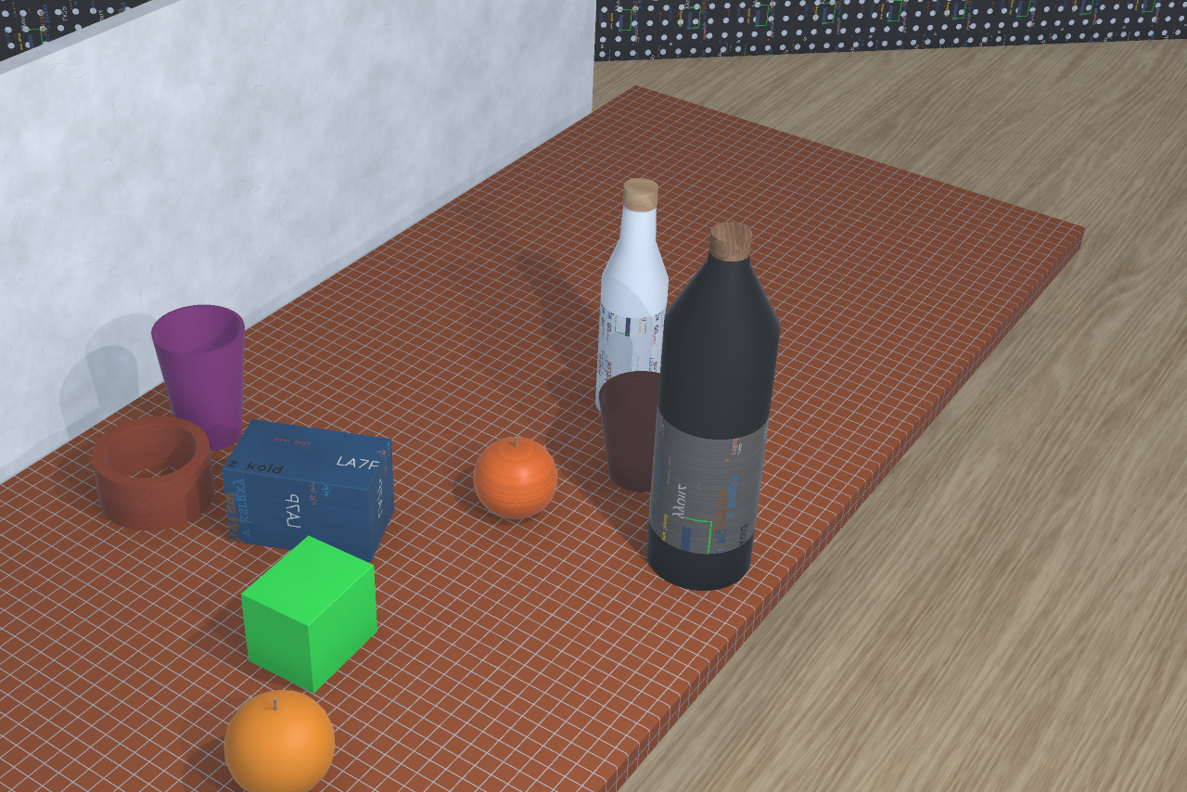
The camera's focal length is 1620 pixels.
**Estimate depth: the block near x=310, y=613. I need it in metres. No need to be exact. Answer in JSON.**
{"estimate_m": 1.2}

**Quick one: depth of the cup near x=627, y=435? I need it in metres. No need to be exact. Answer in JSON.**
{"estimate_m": 1.4}

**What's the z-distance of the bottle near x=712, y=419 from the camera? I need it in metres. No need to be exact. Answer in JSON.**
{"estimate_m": 1.2}

